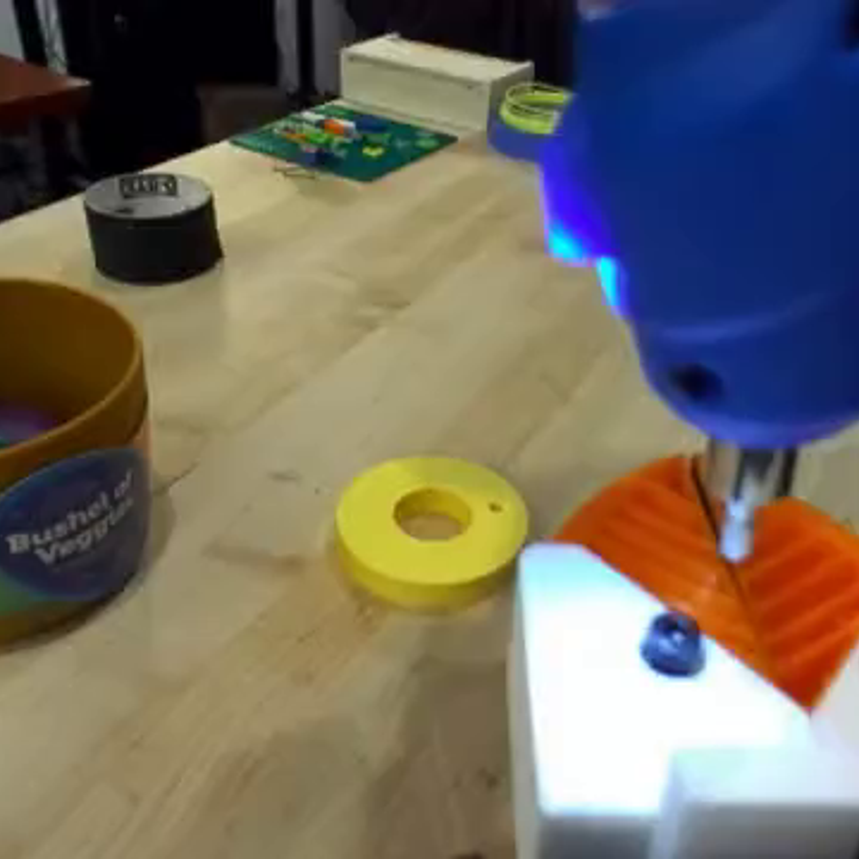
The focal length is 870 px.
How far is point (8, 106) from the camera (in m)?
1.207
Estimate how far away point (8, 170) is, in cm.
304.4
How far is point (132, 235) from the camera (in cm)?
56.8
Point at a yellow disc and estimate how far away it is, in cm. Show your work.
Position in the image: (425, 573)
Edges: (337, 533), (526, 533)
Size in the image = 526 − 337 = 189 px
Actual size ≈ 8.5 cm
Depth = focal length × actual size / size in the image = 870 × 8.5 / 189 = 39.1 cm
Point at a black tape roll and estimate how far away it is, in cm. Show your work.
Position in the image: (149, 211)
Edges: (92, 237), (212, 217)
Size in the image = √((212 − 92)² + (237 − 217)²) = 122 px
Actual size ≈ 7.8 cm
Depth = focal length × actual size / size in the image = 870 × 7.8 / 122 = 55.6 cm
